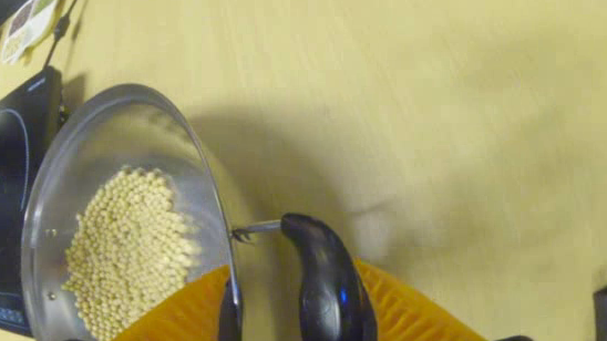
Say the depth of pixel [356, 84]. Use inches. about 10.3 inches
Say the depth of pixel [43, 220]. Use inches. about 9.6 inches
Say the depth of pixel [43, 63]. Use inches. about 16.4 inches
